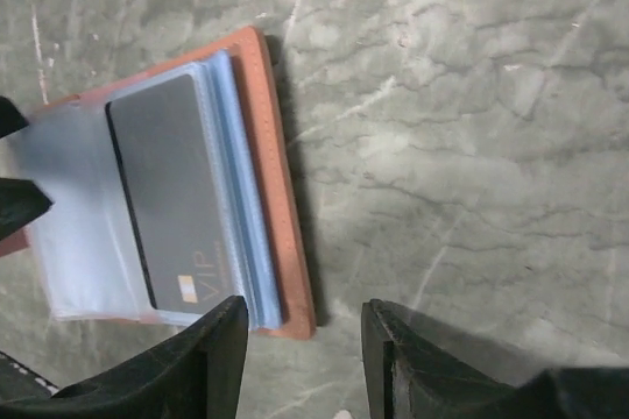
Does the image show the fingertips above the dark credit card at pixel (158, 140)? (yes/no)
No.

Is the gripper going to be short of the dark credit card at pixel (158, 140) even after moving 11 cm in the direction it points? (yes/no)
No.

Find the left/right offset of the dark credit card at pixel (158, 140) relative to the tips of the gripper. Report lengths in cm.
Left: 5.6 cm.

